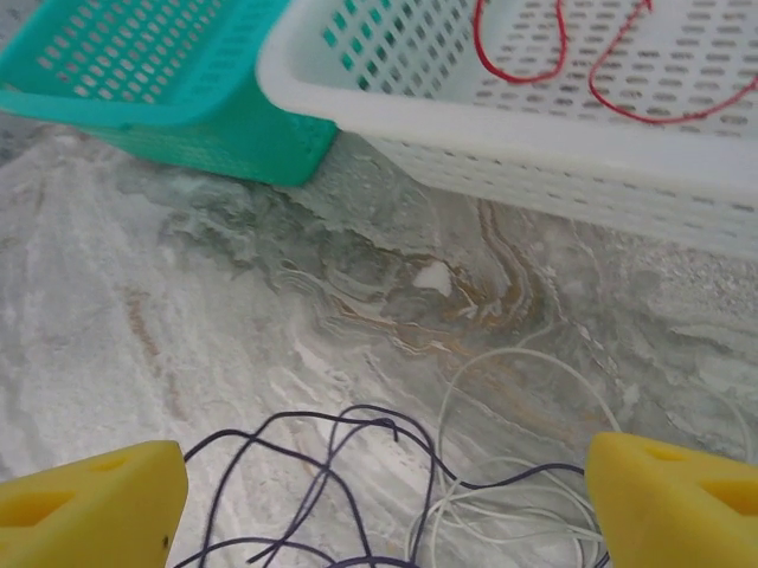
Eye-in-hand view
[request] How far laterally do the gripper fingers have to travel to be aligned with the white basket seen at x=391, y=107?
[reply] right: 3 mm
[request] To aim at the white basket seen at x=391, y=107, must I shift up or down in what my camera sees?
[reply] up
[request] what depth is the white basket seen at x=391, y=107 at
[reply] about 156 mm
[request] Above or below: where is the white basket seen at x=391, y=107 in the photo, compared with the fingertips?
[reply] above
